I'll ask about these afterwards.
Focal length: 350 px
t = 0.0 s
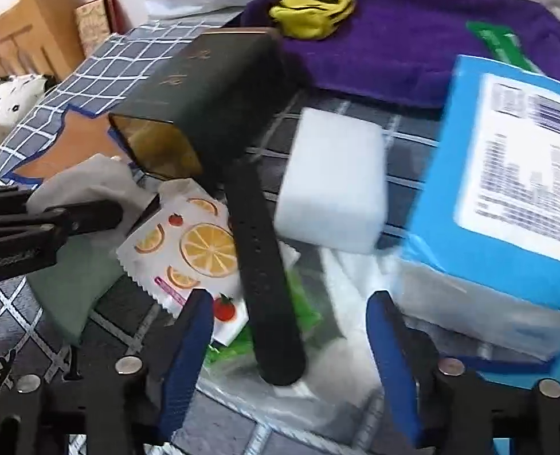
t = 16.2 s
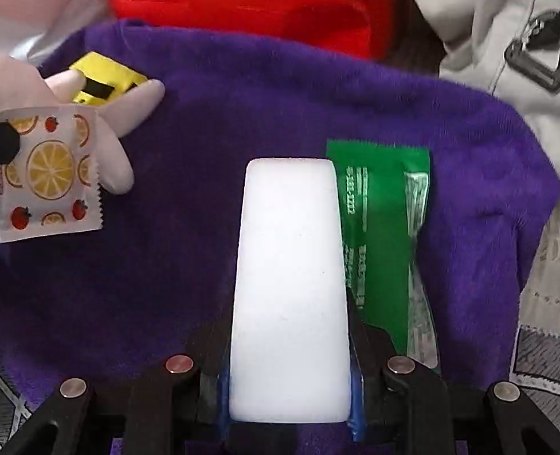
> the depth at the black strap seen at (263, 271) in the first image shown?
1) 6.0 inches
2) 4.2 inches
1
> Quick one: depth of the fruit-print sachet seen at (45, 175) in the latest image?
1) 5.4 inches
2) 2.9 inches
1
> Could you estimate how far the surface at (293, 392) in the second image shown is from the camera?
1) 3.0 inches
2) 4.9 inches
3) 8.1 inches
1
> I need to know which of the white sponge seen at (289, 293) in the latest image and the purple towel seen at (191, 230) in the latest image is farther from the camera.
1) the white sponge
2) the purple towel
2
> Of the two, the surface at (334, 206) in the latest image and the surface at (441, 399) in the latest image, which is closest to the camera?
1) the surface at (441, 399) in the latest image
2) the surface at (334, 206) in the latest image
1
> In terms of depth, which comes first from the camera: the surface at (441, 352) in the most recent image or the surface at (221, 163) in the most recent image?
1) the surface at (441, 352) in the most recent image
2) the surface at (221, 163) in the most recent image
1
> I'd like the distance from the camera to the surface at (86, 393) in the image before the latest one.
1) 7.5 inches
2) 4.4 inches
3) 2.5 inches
3
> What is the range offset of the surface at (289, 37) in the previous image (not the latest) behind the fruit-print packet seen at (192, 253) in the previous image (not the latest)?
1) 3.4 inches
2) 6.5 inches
2
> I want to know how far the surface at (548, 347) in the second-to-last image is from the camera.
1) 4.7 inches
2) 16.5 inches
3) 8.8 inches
1
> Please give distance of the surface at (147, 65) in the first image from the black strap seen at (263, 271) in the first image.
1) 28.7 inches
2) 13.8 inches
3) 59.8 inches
2
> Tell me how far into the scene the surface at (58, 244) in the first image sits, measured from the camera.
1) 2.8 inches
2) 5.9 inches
2
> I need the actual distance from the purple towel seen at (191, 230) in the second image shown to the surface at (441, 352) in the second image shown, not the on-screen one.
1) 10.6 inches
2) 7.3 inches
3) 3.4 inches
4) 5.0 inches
4
